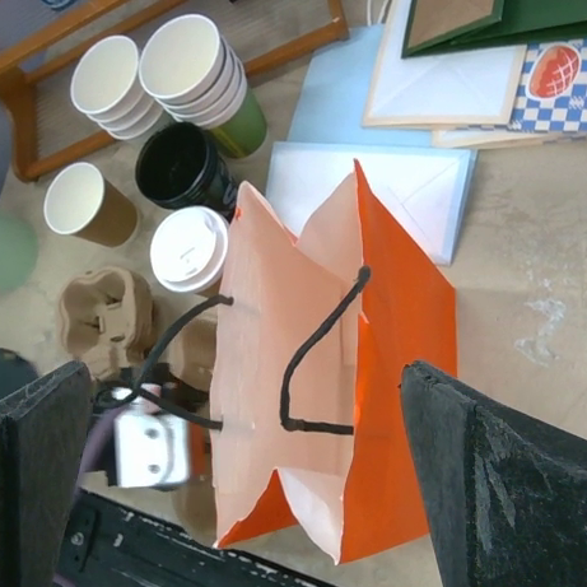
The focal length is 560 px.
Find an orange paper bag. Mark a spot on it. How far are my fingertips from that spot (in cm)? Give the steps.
Where the fingertips would meet: at (245, 371), depth ≈ 15.0 cm
Orange paper bag: at (329, 483), depth ≈ 27.0 cm
Forward = object depth − fingertip depth = 27.0 − 15.0 = 12.0 cm
Right of the fingertips ≈ 4.0 cm
Down from the fingertips ≈ 6.7 cm
Total distance = √(forward² + right² + down²) = √(12.0² + 4.0² + 6.7²) = 14.3 cm
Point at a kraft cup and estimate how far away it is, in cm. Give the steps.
Location: (88, 210)
Edges: (54, 178), (120, 245)
Apparent size = √((120 − 54)² + (245 − 178)²) = 94 px
Physical size ≈ 10.9 cm
Depth = focal length × physical size ÷ apparent size = 560 × 10.9 ÷ 94 = 64.9 cm
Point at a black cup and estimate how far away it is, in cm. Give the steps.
Location: (182, 172)
Edges: (138, 159), (231, 175)
Apparent size = √((231 − 138)² + (175 − 159)²) = 94 px
Physical size ≈ 10.0 cm
Depth = focal length × physical size ÷ apparent size = 560 × 10.0 ÷ 94 = 59.6 cm
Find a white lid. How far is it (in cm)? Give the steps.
Location: (190, 238)
Edges: (189, 208), (189, 292)
Apparent size = 292 − 208 = 84 px
Physical size ≈ 8.4 cm
Depth = focal length × physical size ÷ apparent size = 560 × 8.4 ÷ 84 = 56.0 cm
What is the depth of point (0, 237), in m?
0.720
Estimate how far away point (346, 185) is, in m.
0.301
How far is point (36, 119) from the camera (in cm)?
83.8
